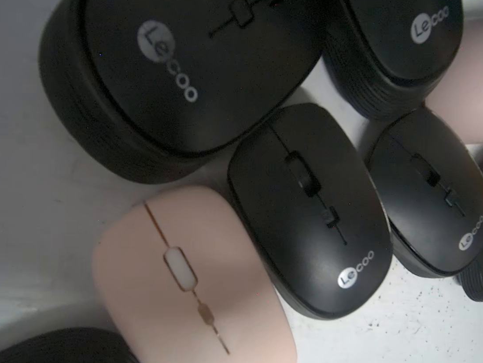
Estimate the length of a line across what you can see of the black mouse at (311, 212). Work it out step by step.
Physical span ≈ 5.6 cm
Edges: (255, 243), (371, 181)
Span in pixels = √((371 - 255)² + (243 - 181)²) = 132 px
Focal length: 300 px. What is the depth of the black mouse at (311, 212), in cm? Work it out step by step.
Distance from the camera = focal length × physical span / span in pixels = 300 × 5.6 / 132 = 12.7 cm
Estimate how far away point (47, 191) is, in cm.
10.1
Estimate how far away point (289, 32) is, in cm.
10.0
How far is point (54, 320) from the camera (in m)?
0.11
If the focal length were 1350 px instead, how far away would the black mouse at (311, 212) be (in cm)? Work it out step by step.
Distance from the camera = focal length × physical span / span in pixels = 1350 × 5.6 / 132 = 57.3 cm
